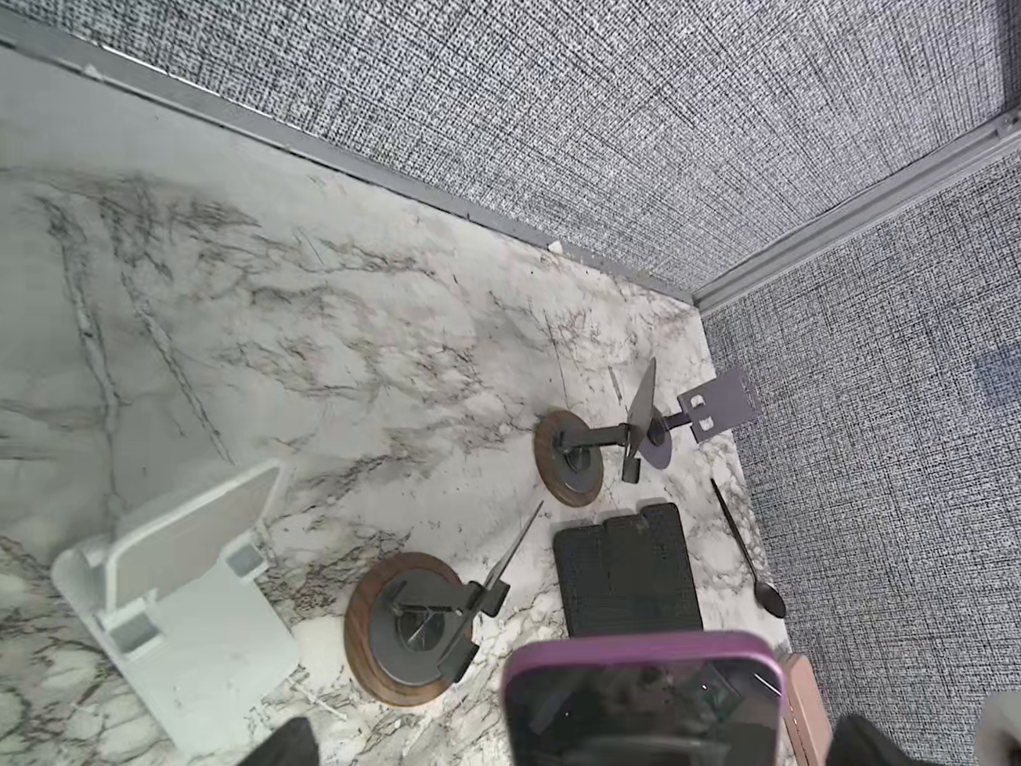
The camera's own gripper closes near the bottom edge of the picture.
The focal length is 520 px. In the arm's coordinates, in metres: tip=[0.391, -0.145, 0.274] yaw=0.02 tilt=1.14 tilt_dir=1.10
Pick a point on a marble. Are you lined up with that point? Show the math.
Marble: pixel (108, 305)
Spot straight below the gripper: (185, 738)
Gap right in the image: about -0.089 m
Gap up in the image: about 0.198 m
Image right, in the arm's axes = (cos(yaw), sin(yaw)) = (cos(0.02), sin(0.02)) = (1.000, 0.020)
Image up, in the arm's axes = (-sin(yaw), cos(yaw)) = (-0.020, 1.000)
Move = gap right * image right + gap up * image up = -0.089 * (1.000, 0.020) + 0.198 * (-0.020, 1.000) = (-0.093, 0.196) m
New position = tip + move = (0.391, -0.145) + (-0.093, 0.196) = (0.298, 0.051) m
Distance to move = sqrt((-0.093)^2 + 0.196^2) = 0.217 m
Lined up (within 0.02 m)? 0.217 >= 0.02, so no
